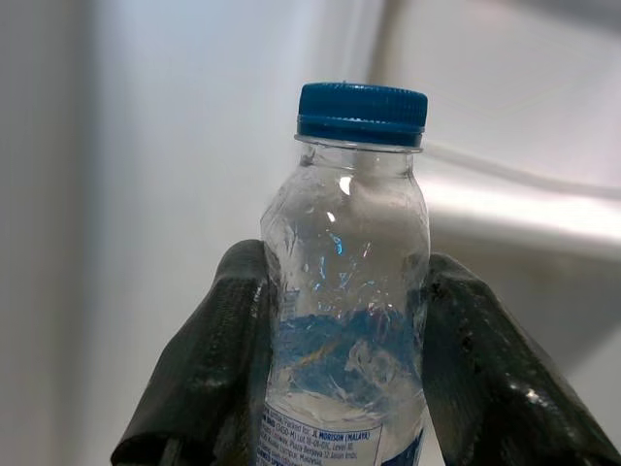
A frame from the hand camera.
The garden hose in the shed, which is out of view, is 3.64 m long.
> Taking 5.6 centimetres as the threshold, is the spot at pixel (323, 141) beyond it from the camera? Reply YES or NO.
YES.
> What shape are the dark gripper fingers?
They are long and taper toward rounded tips.
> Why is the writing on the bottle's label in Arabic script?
It isn't; it's in Latin letters.
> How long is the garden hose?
3.64 m
> distance from camera to the blue screw cap at (362, 114)? Use cm. Number only.
7.6
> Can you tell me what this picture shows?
A clear plastic bottle with a blue cap is between two dark gripper fingers, in front of a blurry pale background.
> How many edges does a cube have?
12 edges
> Determine whether the spot at pixel (377, 419) is positioned at a distance of less than 13 centimetres from the camera. Reply YES or NO.
YES.
